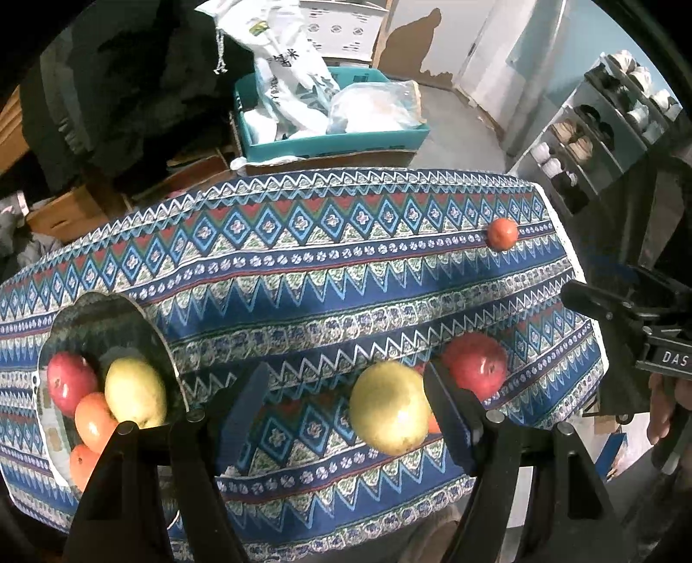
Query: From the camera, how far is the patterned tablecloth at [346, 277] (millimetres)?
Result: 281 millimetres
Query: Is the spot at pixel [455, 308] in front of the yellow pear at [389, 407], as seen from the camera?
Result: no
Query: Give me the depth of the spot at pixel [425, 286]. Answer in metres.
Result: 0.303 metres
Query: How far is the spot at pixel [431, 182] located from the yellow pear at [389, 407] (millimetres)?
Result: 296 millimetres
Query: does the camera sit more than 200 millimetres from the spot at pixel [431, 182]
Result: yes
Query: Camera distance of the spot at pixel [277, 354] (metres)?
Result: 0.226 metres
